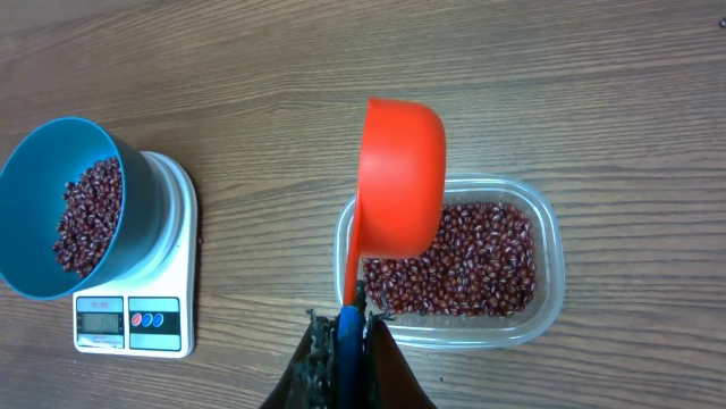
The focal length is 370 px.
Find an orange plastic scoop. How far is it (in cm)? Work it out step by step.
Pixel: (402, 168)
Edge pixels: (356, 201), (441, 211)
Apparent span = √((441 − 356)² + (211 − 201)²) = 86 px
Real span ≈ 3.0 cm
Depth = focal length × real span ÷ apparent span = 370 × 3.0 ÷ 86 = 12.9 cm
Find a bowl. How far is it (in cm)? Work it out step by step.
Pixel: (69, 143)
Edge pixels: (81, 118), (81, 289)
Apparent span = 289 − 118 = 171 px
Real span ≈ 16.0 cm
Depth = focal length × real span ÷ apparent span = 370 × 16.0 ÷ 171 = 34.6 cm
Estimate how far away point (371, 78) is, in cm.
38.0
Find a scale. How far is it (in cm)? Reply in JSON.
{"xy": [134, 311], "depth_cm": 39.0}
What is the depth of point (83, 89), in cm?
49.8
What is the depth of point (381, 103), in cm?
13.2
